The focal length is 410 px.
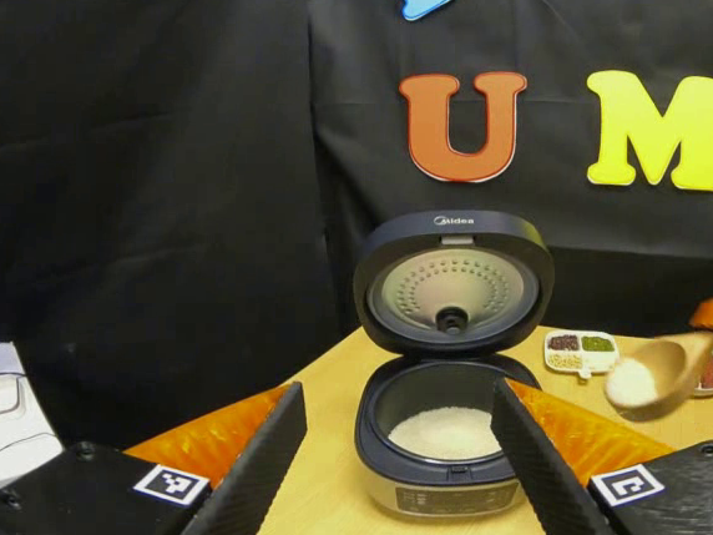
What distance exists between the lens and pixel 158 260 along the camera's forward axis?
0.882m

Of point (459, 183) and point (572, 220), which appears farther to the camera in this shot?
point (459, 183)

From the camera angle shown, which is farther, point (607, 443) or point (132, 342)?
point (132, 342)

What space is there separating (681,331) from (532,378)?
0.588 m

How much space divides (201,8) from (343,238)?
0.825 meters

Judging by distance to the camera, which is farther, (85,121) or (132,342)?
(132,342)

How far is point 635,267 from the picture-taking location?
2.418ft

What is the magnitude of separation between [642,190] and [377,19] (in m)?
0.842

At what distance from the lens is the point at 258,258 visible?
1.056 metres

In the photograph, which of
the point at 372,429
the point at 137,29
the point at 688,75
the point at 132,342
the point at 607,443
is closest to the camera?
the point at 607,443

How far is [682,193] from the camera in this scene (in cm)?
63.2

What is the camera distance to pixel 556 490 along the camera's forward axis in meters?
0.077

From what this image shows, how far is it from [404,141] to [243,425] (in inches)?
38.12

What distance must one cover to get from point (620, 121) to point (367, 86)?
64.4cm

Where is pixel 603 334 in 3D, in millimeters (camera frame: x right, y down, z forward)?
(494, 173, 691)

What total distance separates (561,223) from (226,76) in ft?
2.981

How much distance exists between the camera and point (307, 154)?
1.059 metres

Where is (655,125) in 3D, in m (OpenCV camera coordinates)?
(0.633, -0.332, 0.622)

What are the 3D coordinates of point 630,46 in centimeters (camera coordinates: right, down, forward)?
(58.6, -53.7, 58.5)

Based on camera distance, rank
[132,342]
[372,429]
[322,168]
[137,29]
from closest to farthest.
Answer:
[372,429]
[137,29]
[132,342]
[322,168]

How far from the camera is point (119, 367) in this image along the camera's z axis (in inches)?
33.90

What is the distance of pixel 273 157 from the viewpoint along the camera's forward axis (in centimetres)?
99.9

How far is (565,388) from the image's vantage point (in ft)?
1.899
